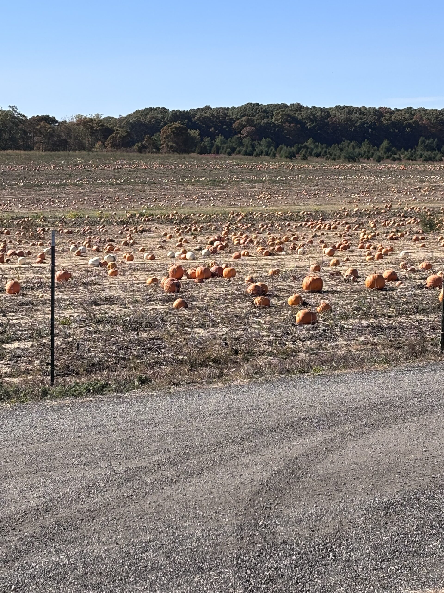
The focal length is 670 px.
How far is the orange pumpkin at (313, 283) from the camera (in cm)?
1174.2
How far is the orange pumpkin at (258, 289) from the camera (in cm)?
1128.1
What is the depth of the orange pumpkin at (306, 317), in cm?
936.7
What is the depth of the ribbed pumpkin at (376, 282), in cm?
1188.3
